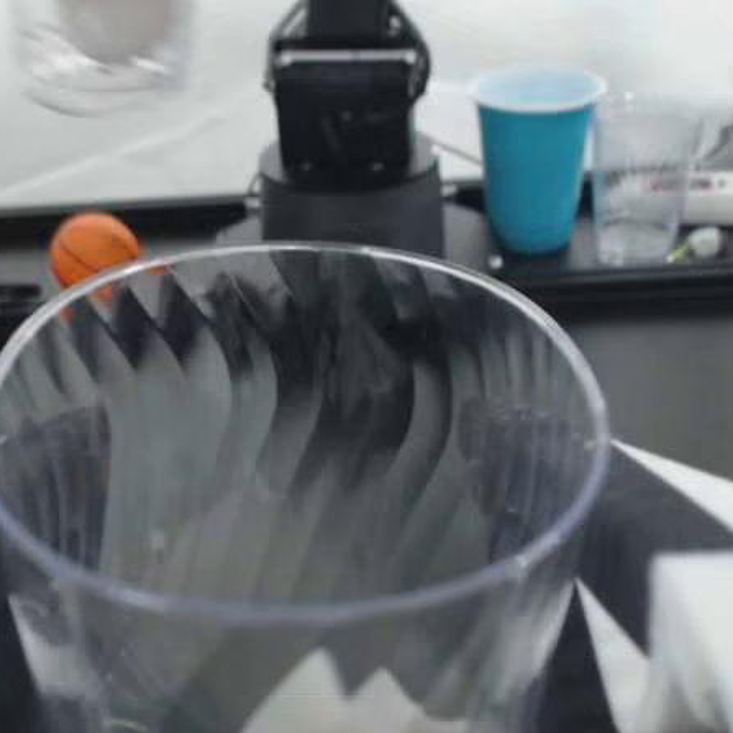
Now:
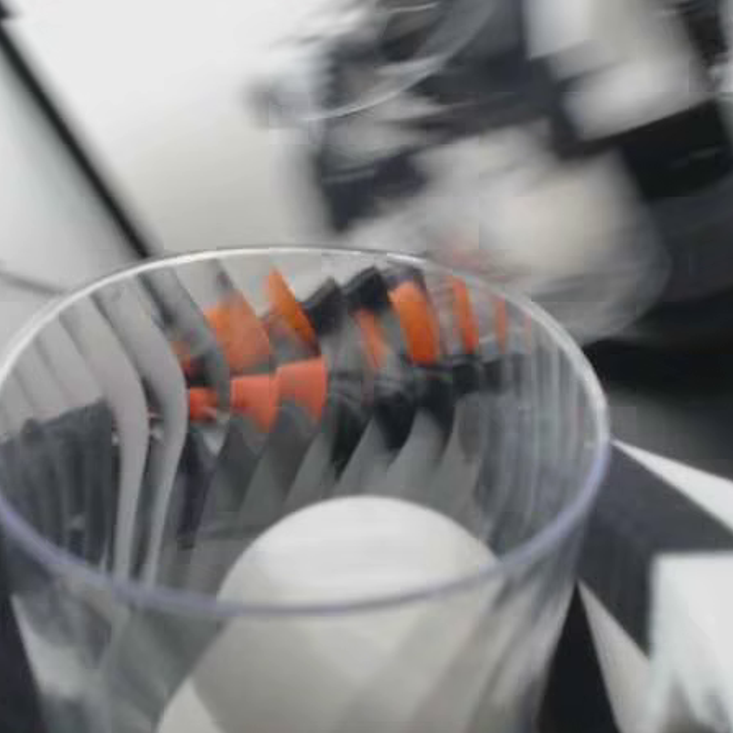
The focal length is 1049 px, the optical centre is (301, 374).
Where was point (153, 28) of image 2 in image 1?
out of view
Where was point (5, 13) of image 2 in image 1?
out of view
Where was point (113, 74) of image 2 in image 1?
out of view
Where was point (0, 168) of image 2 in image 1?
out of view
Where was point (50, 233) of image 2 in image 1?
out of view
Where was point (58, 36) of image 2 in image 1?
out of view
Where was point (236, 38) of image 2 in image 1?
out of view
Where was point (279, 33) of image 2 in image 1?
out of view
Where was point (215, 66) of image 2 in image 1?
out of view
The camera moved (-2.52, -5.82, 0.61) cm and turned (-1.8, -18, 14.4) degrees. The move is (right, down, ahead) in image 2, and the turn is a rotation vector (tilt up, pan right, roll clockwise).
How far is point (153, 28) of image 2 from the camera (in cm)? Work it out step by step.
In image 1: out of view, so can't triangulate
Estimated depth ≈ 81.3 cm
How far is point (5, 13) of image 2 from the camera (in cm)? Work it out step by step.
In image 1: out of view, so can't triangulate
Estimated depth ≈ 79.4 cm
